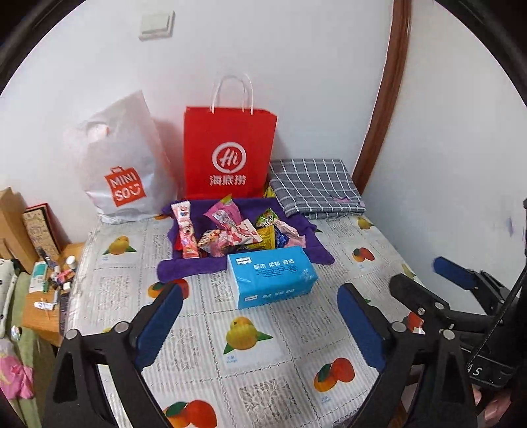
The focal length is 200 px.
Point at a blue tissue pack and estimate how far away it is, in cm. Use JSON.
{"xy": [271, 274], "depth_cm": 34.7}
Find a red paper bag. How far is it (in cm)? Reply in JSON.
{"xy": [229, 154], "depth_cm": 47.4}
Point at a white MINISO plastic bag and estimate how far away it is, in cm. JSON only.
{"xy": [124, 168], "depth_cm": 36.5}
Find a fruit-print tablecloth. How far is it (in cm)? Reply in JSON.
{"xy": [244, 345], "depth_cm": 29.3}
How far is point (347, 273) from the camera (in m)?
0.451
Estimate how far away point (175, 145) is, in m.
0.512
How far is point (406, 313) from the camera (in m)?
0.364
